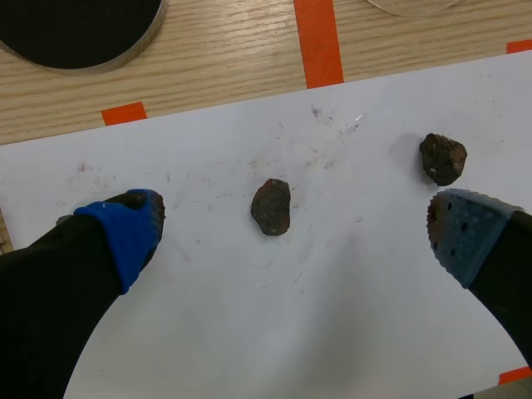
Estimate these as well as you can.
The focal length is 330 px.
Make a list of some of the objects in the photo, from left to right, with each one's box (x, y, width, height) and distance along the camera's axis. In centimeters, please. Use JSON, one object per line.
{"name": "white paper sheet", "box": [0, 53, 532, 346], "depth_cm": 18.3}
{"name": "black round disc", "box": [0, 0, 162, 69], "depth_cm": 14.1}
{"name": "dark brown rock", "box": [251, 179, 40, 57], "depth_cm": 16.2}
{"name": "dark brown rock", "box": [420, 133, 47, 53], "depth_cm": 16.7}

